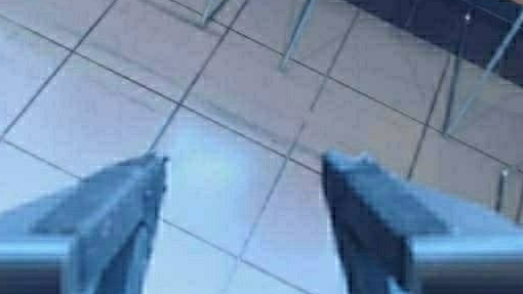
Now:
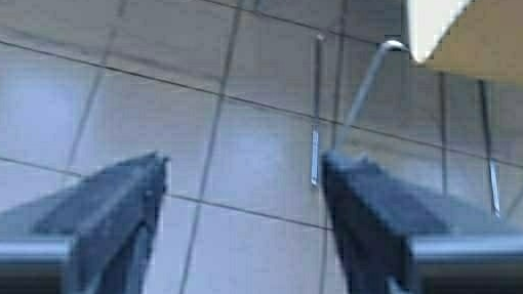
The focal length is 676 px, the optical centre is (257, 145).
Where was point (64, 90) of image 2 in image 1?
[247, 174]
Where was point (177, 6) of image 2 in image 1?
[367, 111]
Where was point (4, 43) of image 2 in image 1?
[201, 116]
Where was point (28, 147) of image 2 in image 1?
[204, 224]
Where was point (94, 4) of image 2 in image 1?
[289, 94]
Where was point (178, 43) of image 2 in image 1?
[363, 149]
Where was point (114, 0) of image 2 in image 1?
[308, 93]
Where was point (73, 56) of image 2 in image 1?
[261, 142]
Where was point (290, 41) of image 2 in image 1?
[473, 169]
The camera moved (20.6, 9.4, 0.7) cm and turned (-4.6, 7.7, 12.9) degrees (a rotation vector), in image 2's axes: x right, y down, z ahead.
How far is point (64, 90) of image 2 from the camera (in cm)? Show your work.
In image 1: (247, 174)
Lens distortion: small
Corrected for the turn = (247, 174) rotated by (4.6, -7.7, -12.9) degrees = (157, 132)
Shift in x = 157 - 64 = 93 px
Pixels from centre = 157 - 257 = -100 px
Depth = (focal length × move right - pixels from centre × move ahead) / shift = (676 × 20.6 - (-100) × 0.7) / 93 = (13925.6 - (-70)) / 93 = 13995.6 / 93 = 150.5 cm
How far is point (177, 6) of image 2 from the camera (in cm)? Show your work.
In image 1: (367, 111)
Lens distortion: small
Corrected for the turn = (367, 111) rotated by (4.6, -7.7, -12.9) degrees = (260, 44)
Shift in x = 260 - 177 = 83 px
Pixels from centre = 260 - 257 = 3 px
Depth = (focal length × move right - pixels from centre × move ahead) / shift = (676 × 20.6 - 3 × 0.7) / 83 = (13925.6 - 2.1) / 83 = 13923.5 / 83 = 167.8 cm
